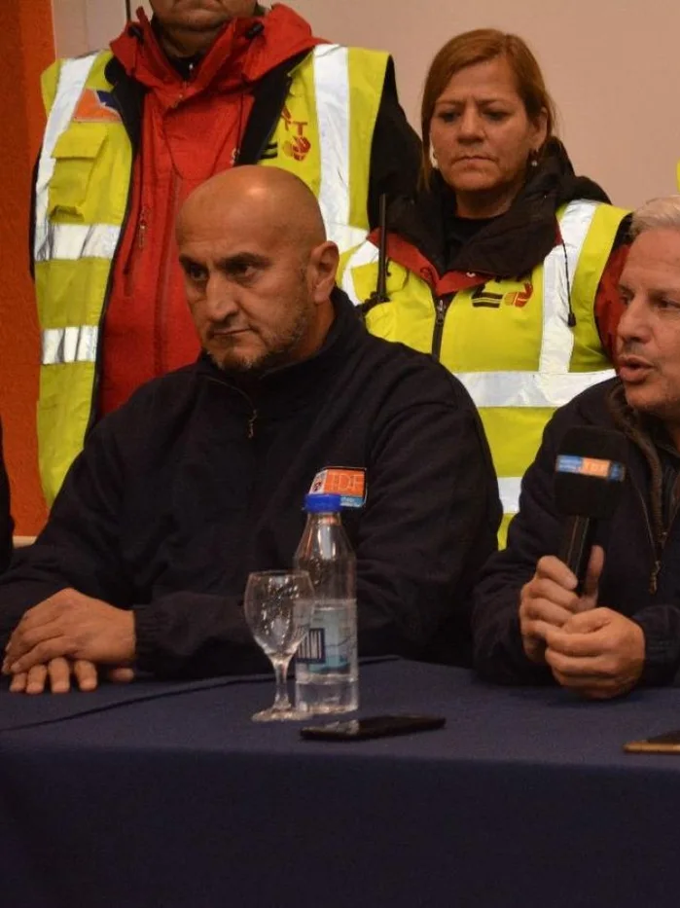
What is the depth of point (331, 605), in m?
4.975
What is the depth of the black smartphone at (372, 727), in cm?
437.2
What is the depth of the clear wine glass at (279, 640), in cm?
480.5
